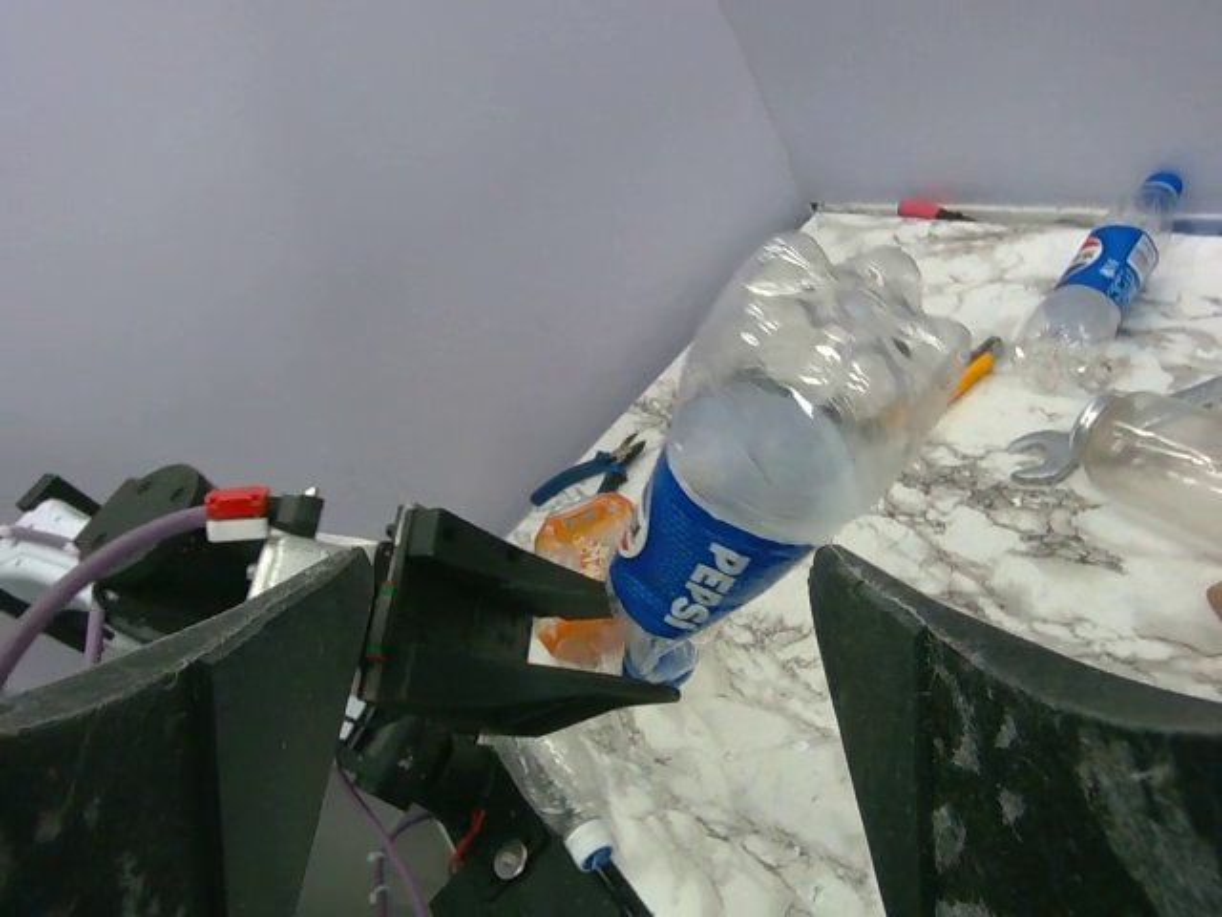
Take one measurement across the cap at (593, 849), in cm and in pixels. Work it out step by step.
True size ≈ 3.1 cm
Edges: (579, 825), (603, 865)
Size in the image = √((603 − 579)² + (865 − 825)²) = 47 px
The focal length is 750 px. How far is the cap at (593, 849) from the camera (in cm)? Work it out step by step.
Distance = focal length × true size / size in the image = 750 × 3.1 / 47 = 49.5 cm
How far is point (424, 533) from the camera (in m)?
0.29
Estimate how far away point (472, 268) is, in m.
0.81
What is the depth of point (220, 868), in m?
0.09
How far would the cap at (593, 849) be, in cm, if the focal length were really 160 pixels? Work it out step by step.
Distance = focal length × true size / size in the image = 160 × 3.1 / 47 = 10.6 cm
